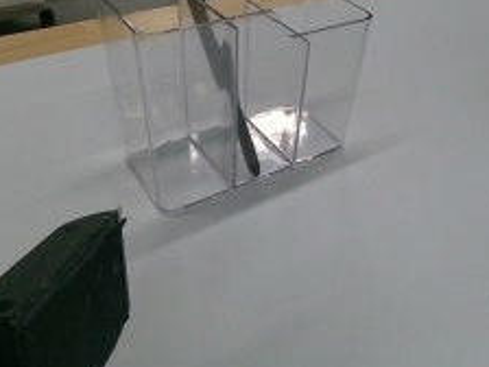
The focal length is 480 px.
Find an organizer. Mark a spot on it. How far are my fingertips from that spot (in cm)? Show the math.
Where the fingertips would meet: at (307, 238), depth ≈ 11.4 cm
Organizer: at (239, 60), depth ≈ 21.6 cm
Ahead = object depth − fingertip depth = 21.6 − 11.4 = 10.2 cm
Right of the fingertips ≈ -2.2 cm
Down from the fingertips ≈ -7.5 cm
Total distance = √(ahead² + right² + down²) = √(10.2² + (-2.2)² + (-7.5)²) = 12.9 cm
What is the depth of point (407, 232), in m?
0.257
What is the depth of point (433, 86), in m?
0.371
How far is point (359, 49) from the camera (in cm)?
25.5
